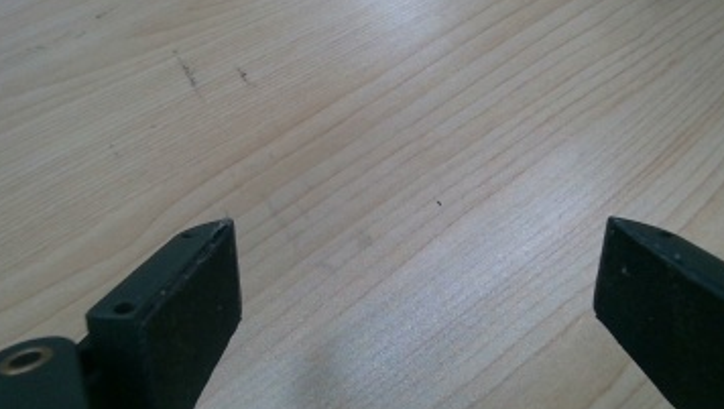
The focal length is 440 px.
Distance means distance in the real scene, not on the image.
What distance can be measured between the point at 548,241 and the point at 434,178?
0.04 m

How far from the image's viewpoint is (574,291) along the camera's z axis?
13.7cm

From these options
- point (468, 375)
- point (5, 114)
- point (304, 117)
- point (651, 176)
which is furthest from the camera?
point (5, 114)

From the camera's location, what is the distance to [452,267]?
0.479 ft

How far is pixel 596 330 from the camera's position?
0.429 ft

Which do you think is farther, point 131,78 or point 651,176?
point 131,78

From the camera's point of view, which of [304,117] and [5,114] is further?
[5,114]

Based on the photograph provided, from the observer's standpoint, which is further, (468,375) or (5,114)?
(5,114)

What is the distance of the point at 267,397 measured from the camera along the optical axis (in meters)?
0.13

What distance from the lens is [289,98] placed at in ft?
0.63

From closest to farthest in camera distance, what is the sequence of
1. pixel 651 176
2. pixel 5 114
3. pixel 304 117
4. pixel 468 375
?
pixel 468 375
pixel 651 176
pixel 304 117
pixel 5 114

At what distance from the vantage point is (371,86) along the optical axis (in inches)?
7.48

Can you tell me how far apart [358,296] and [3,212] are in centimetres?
15.0

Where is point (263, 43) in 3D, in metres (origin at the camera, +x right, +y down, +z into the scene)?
(-0.047, -0.076, 0.211)

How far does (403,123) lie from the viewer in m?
0.18

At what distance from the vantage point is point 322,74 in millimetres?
197

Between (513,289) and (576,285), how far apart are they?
2.0 cm

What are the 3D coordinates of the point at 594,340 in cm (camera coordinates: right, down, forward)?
(7.0, 4.1, 12.9)

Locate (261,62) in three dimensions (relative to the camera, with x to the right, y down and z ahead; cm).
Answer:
(-4.6, -6.5, 20.5)

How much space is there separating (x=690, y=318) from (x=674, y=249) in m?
0.01

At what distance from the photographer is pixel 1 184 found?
18.6cm

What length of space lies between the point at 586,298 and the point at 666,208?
0.04 meters

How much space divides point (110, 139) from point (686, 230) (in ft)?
0.73
